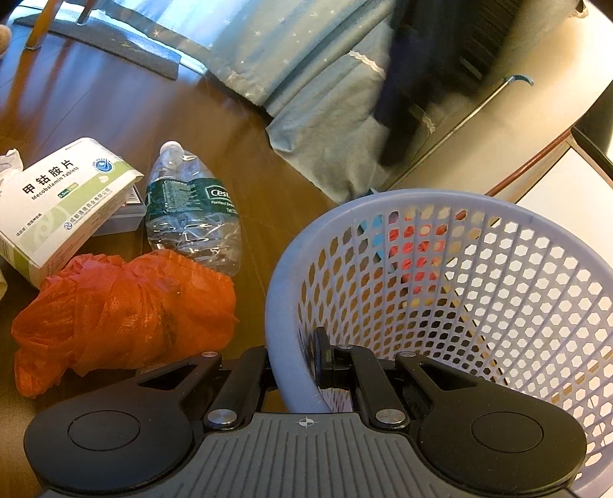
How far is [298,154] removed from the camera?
0.76 meters

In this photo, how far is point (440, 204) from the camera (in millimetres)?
164

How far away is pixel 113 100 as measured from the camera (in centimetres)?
33.9

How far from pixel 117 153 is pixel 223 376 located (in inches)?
13.62

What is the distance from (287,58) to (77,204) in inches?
34.87

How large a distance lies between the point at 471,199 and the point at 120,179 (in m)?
0.26

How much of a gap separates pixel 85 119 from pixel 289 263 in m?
0.39

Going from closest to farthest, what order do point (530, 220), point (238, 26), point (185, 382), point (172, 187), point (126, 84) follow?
point (185, 382) < point (530, 220) < point (172, 187) < point (126, 84) < point (238, 26)

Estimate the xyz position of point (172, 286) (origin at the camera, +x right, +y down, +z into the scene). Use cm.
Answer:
(-7.7, 1.0, 15.3)

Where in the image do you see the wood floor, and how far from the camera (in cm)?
[115,104], 33.9 cm

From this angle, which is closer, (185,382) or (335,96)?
(185,382)

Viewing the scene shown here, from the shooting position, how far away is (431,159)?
33.47 inches

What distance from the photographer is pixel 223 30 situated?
2.244 feet

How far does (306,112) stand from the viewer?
0.73 m

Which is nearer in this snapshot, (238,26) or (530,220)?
(530,220)

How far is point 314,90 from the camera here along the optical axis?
72.3 cm

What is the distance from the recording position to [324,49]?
2.463 ft

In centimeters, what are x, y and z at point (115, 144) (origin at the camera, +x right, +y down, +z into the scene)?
(-25.1, -16.5, 29.2)
